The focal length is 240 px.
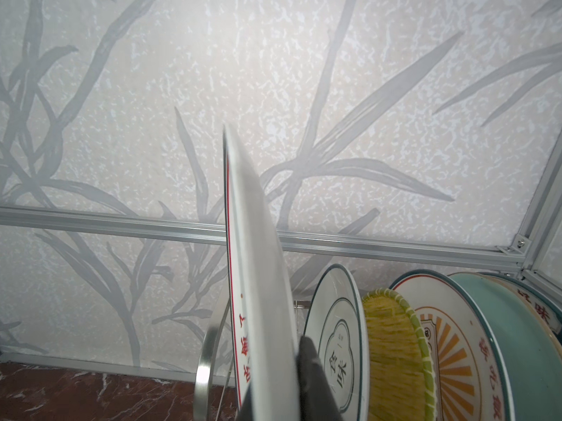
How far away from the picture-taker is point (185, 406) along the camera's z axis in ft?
1.76

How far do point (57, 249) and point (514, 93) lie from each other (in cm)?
91.2

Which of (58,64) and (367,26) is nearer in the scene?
(367,26)

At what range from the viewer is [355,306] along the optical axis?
193 mm

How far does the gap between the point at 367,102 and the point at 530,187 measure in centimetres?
32.0

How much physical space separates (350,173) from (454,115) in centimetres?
18.3

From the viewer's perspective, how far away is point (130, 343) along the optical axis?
0.61 meters

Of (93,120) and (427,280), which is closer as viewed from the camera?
(427,280)

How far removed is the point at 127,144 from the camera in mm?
446

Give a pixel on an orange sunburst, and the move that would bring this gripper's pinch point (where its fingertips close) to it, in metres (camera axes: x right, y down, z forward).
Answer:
[452,376], offset (0.160, 0.094, 0.123)

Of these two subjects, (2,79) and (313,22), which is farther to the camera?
(2,79)

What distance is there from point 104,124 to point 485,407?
61.7 centimetres

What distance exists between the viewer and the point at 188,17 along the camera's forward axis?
0.37 metres

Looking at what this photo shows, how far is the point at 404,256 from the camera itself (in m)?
0.43

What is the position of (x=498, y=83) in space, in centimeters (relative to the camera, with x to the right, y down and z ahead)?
(33.7, -18.5, 36.4)

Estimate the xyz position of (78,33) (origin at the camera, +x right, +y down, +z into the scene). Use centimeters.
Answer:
(-32.7, -26.8, 39.0)

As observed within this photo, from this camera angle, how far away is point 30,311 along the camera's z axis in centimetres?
60.0

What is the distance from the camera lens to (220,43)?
379 mm
